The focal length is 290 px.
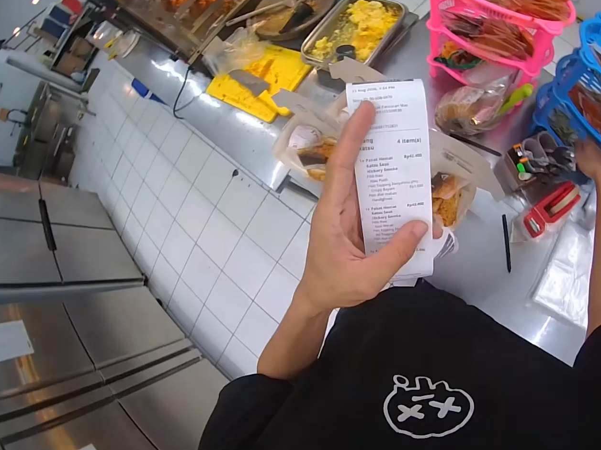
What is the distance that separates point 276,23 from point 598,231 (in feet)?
3.380

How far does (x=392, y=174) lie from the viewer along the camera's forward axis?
0.670 feet

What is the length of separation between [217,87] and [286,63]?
10.57 inches

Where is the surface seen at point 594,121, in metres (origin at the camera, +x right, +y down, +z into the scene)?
(0.561, -0.222, 0.329)

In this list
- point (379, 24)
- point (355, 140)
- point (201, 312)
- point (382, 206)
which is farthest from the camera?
point (201, 312)

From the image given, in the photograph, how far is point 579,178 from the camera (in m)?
0.494

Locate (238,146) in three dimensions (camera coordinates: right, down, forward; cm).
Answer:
(-20.5, -24.9, 91.1)

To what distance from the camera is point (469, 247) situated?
584mm

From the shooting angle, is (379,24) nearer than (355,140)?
No

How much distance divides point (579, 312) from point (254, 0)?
1389 mm

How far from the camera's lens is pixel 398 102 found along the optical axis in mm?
184

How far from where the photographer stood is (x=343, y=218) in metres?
0.206

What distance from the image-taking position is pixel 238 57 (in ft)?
2.862

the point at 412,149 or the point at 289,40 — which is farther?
the point at 289,40

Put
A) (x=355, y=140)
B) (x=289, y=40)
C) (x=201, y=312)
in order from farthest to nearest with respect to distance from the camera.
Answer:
1. (x=201, y=312)
2. (x=289, y=40)
3. (x=355, y=140)

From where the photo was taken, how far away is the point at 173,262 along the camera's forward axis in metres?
2.089

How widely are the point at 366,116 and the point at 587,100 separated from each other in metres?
0.580

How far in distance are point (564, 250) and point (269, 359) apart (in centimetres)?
67.9

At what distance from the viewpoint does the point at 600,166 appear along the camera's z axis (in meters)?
0.313

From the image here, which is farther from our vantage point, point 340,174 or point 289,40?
point 289,40

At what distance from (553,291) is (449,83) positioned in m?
0.610

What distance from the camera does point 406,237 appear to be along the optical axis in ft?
0.672

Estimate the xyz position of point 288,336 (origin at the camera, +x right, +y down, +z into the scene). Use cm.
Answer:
(-1.7, 12.4, 31.4)
